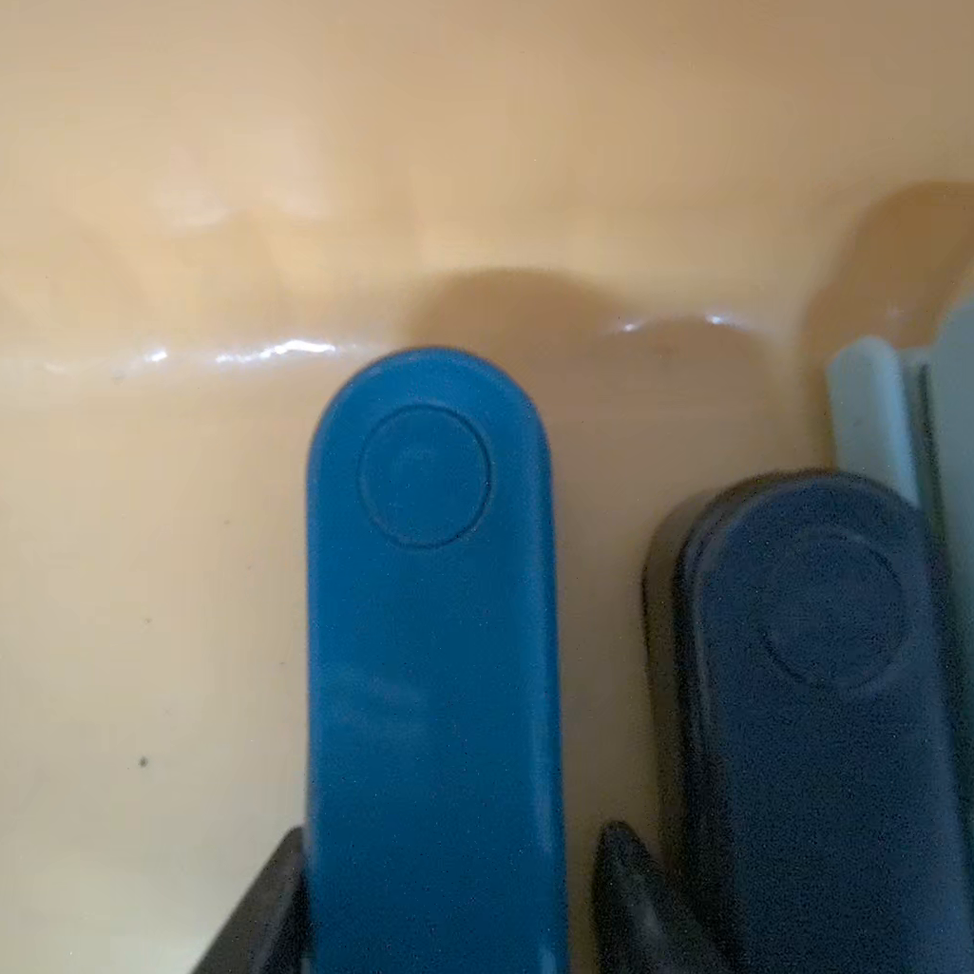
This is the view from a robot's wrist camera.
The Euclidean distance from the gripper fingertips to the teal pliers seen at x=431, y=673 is 4 cm.
